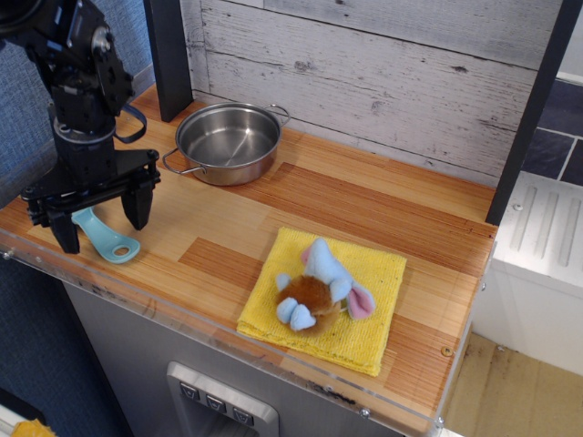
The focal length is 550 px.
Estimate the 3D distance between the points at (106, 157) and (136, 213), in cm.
6.9
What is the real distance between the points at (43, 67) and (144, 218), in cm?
14.9
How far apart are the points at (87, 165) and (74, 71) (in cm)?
6.5
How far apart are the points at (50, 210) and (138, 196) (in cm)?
6.5
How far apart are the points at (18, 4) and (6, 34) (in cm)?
5.5
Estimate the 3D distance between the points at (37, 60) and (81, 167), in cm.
7.8
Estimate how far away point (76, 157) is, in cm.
37.8
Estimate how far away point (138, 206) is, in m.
0.44
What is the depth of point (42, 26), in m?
0.28
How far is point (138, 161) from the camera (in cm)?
42.3
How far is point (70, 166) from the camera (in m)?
0.40
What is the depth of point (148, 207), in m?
0.45
